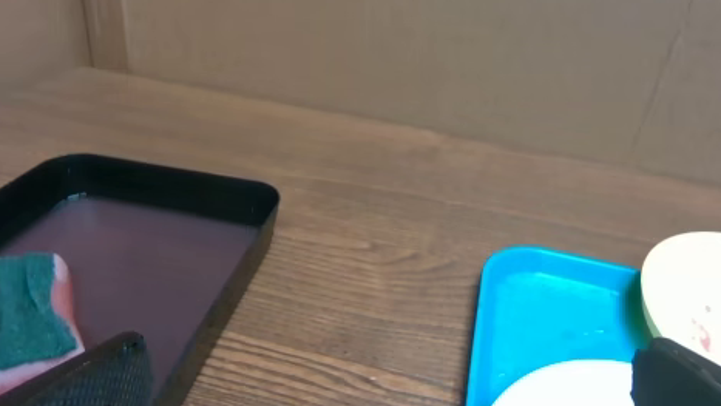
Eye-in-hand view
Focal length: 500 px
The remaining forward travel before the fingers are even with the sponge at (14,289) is 6.0 inches.
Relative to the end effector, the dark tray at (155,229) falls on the left.
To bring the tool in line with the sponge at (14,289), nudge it left.
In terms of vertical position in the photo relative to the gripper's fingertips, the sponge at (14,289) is further up.
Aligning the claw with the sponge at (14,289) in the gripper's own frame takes 8.4 inches left and 4.1 inches down.
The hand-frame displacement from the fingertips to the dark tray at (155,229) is 7.3 inches left, 5.1 inches down and 10.2 inches forward.
